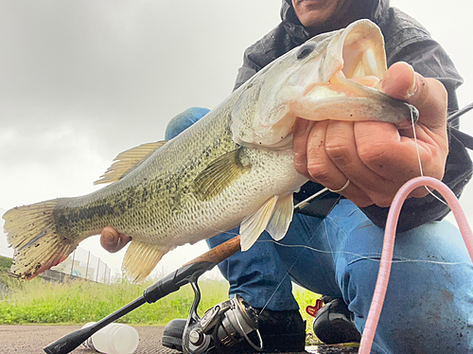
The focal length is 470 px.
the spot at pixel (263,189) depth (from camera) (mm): 598
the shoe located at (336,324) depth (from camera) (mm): 884
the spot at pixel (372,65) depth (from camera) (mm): 505
